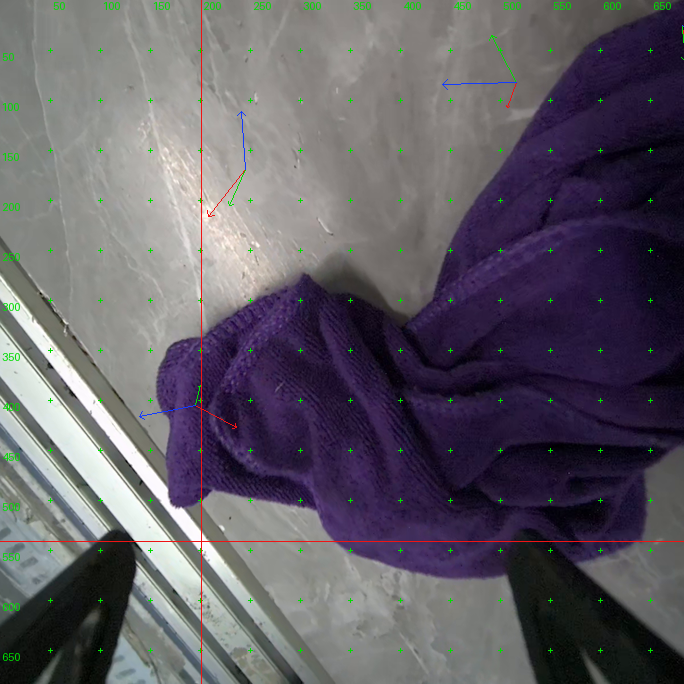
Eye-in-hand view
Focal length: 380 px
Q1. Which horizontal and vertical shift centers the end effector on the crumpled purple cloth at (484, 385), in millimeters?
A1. right: 55 mm, then up: 19 mm

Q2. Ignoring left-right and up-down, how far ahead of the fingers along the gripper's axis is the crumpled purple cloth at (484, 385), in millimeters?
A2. about 41 mm

